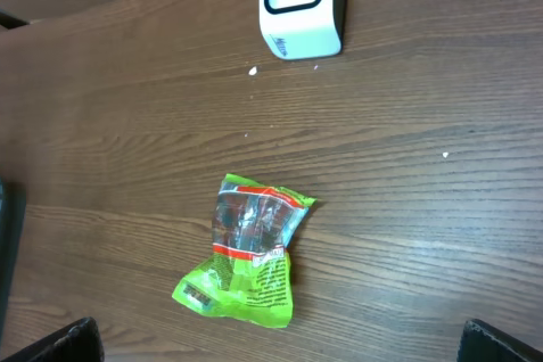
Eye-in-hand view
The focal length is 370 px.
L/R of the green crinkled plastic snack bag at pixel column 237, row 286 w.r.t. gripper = Left
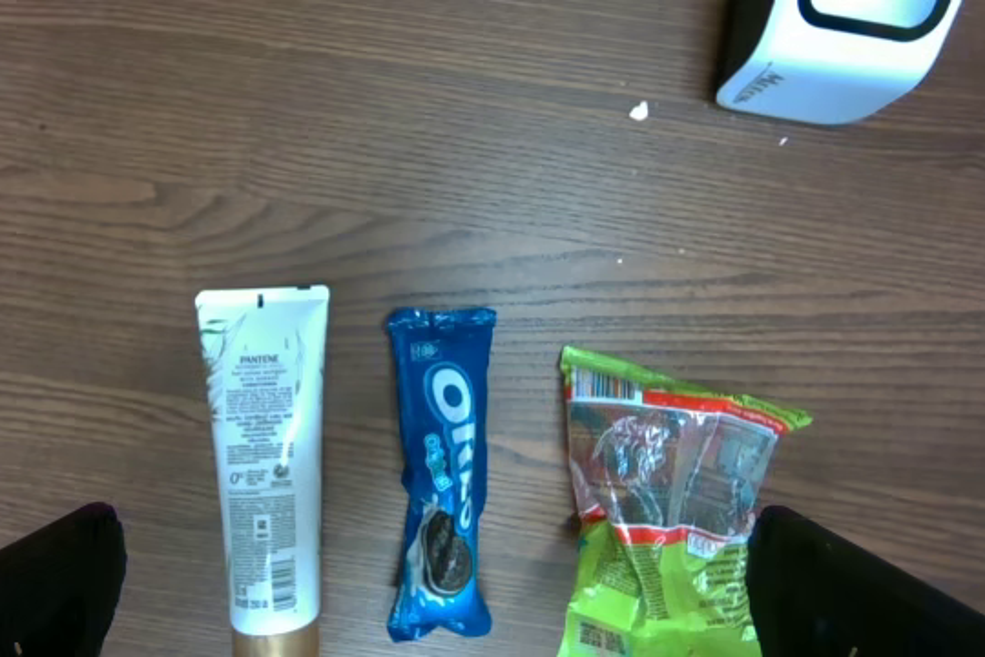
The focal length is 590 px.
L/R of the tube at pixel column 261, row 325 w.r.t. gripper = Left
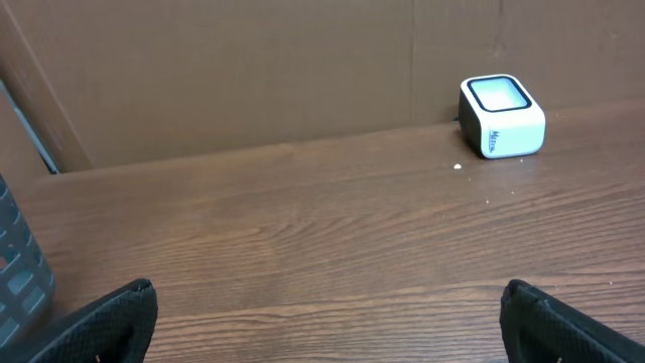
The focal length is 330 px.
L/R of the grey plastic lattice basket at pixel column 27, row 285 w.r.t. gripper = Left
